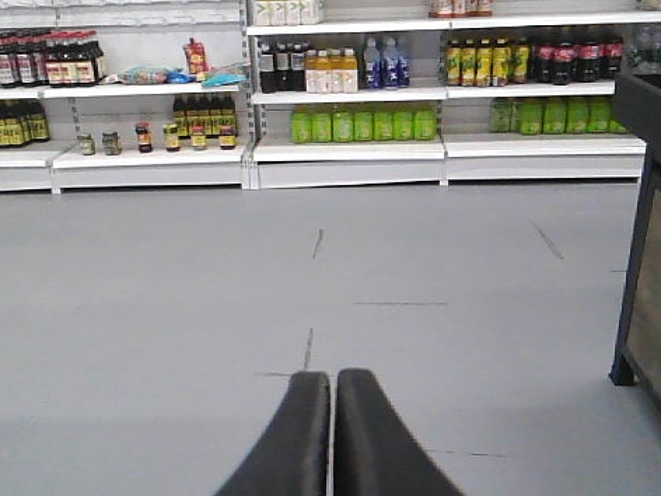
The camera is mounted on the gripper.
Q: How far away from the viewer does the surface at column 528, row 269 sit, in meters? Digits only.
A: 2.36
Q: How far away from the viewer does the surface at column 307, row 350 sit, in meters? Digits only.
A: 1.93
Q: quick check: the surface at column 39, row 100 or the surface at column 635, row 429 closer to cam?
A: surface at column 635, row 429
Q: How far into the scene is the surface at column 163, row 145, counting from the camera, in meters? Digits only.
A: 3.46
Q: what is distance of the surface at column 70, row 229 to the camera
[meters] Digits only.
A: 2.86
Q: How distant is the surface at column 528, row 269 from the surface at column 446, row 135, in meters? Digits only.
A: 1.27
